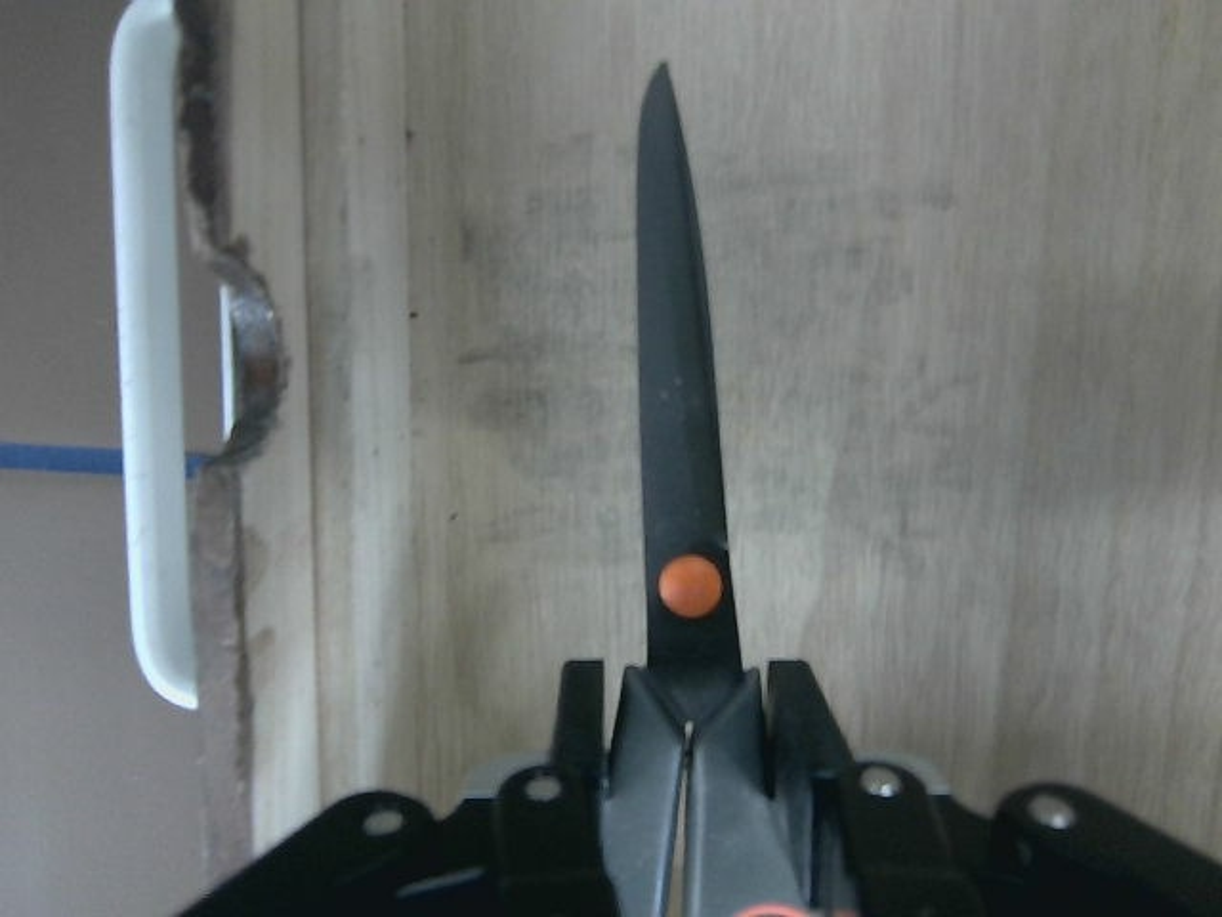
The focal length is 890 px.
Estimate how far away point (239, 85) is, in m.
0.17
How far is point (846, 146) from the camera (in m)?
0.22
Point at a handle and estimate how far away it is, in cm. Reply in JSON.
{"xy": [142, 52], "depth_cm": 19.2}
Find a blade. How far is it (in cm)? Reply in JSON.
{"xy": [694, 654], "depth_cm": 14.9}
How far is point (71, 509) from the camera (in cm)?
35.1
